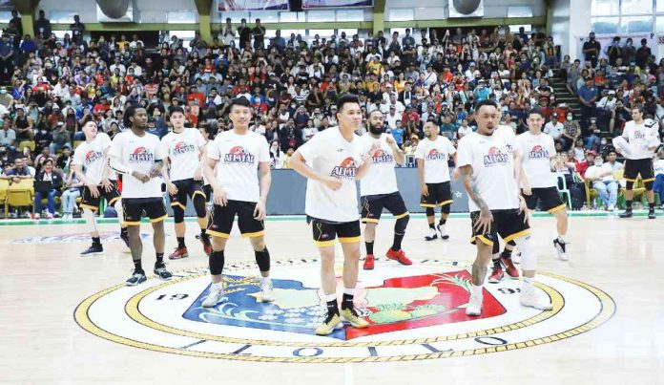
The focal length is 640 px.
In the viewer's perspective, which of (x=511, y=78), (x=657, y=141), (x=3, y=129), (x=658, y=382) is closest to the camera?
(x=658, y=382)

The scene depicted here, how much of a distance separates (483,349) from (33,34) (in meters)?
23.1

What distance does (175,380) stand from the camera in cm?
386

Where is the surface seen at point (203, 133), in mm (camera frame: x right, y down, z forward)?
(-1867, -861, 9336)

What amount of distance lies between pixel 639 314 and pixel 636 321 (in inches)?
9.1

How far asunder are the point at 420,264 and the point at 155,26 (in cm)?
1974

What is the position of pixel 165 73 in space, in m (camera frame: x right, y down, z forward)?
(-5.32, -3.81, 20.48)

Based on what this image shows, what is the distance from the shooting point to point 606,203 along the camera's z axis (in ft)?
44.4

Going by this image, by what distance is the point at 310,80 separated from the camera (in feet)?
62.5

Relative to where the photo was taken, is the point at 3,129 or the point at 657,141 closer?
the point at 657,141

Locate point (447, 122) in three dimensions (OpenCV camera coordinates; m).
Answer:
(2.98, -1.79, 16.52)

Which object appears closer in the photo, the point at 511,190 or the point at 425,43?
the point at 511,190

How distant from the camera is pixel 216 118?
1719 cm

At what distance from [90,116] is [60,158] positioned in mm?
1820

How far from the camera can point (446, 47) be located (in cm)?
2181

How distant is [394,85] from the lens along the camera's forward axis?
18.8 m

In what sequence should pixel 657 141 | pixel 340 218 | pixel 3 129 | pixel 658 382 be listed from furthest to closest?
pixel 3 129, pixel 657 141, pixel 340 218, pixel 658 382

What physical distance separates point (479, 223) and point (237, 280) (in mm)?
2717

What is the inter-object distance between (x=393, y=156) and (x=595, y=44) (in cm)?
1694

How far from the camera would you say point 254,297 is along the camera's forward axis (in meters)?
5.89

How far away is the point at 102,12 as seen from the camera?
23.5 meters

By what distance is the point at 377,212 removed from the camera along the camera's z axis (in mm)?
7473

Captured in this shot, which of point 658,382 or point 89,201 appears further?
point 89,201
